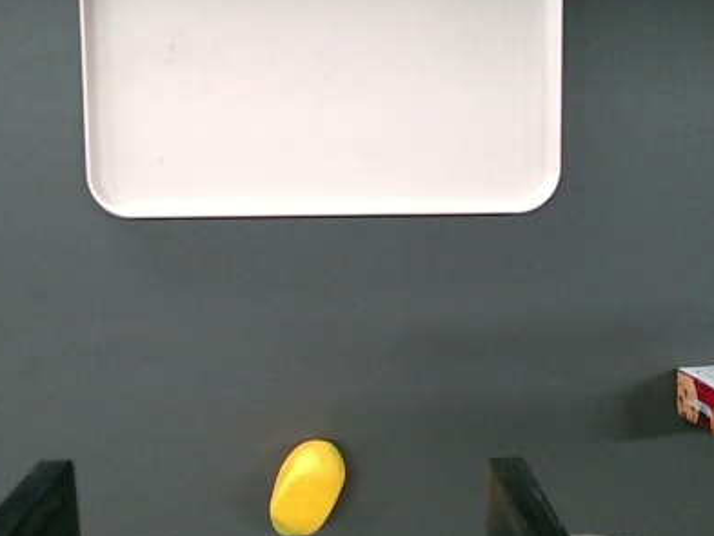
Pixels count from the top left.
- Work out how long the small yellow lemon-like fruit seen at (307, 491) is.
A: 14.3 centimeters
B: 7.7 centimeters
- B
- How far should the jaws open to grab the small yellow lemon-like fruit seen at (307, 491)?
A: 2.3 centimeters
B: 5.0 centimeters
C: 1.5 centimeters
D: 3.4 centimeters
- B
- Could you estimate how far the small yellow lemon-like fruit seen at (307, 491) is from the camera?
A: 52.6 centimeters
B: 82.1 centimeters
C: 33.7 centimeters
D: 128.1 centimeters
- A
